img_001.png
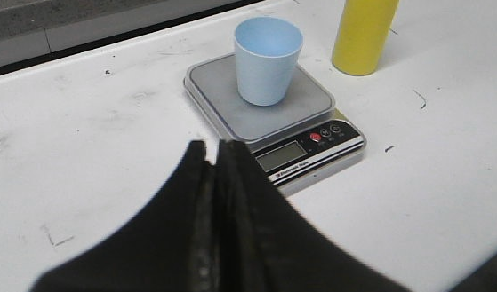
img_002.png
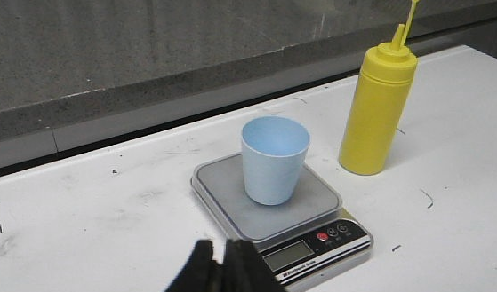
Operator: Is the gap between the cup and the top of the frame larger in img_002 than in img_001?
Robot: Yes.
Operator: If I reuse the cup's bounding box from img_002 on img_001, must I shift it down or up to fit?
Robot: Up.
